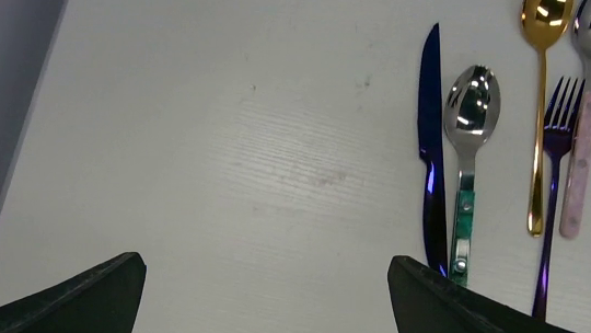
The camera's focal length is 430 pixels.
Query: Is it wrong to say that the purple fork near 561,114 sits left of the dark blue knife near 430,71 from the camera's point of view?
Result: Yes.
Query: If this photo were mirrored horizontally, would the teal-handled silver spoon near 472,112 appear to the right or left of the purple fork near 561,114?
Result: Right.
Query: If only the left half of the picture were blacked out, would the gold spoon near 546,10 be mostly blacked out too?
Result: No.
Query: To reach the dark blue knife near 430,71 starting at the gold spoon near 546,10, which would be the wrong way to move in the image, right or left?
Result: Right.
